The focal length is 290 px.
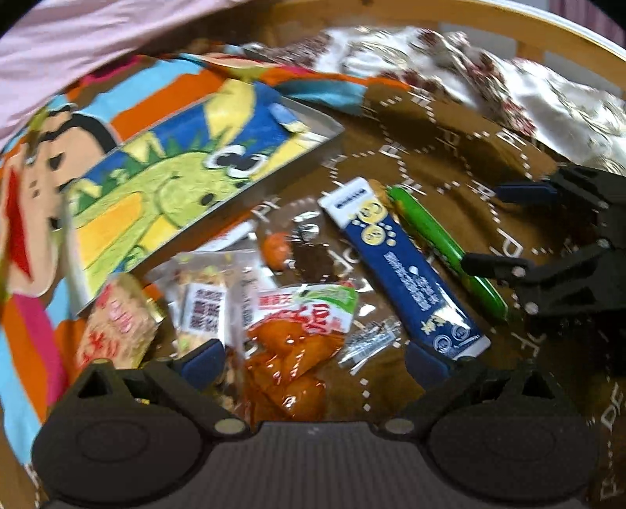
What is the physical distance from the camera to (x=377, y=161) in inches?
11.41

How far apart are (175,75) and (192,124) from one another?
0.156 m

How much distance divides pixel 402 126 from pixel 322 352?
0.261 meters

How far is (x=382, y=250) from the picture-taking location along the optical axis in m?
0.209

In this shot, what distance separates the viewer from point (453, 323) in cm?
17.7

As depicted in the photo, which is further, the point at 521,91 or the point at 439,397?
the point at 521,91

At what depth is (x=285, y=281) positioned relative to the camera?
0.745ft

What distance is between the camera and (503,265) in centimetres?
15.1

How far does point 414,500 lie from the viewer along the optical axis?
3.7cm

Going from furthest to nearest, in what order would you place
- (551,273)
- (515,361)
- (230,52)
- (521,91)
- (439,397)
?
(230,52) → (521,91) → (515,361) → (551,273) → (439,397)

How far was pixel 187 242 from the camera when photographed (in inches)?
9.94

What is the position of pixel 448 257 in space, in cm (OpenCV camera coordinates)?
(9.9, -1.0, 19.9)

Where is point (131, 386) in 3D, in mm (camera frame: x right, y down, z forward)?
(-61, 38, 76)

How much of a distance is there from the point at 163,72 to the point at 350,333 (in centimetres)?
57.0

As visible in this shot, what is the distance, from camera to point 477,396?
0.076 metres

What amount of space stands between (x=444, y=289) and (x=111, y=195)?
423 millimetres

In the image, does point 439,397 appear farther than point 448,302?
No

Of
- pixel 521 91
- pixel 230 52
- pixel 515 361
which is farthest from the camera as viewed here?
pixel 230 52

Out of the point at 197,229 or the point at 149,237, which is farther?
the point at 149,237

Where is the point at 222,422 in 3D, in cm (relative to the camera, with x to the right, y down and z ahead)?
(-2.2, 3.6, 6.0)

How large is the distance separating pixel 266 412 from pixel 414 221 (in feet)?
0.562

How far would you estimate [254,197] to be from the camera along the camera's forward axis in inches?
10.82

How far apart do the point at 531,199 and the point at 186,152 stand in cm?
41.7
